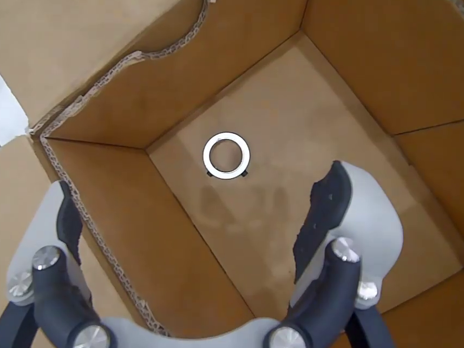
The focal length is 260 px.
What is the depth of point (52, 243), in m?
0.085
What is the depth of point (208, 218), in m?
0.294
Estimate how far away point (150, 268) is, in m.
0.179
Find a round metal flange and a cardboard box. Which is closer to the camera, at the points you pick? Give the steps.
Round metal flange: pixel (217, 137), depth ≈ 27.7 cm
Cardboard box: pixel (313, 28), depth ≈ 24.1 cm
Comparison: 24.1 < 27.7
Closer to the camera: cardboard box
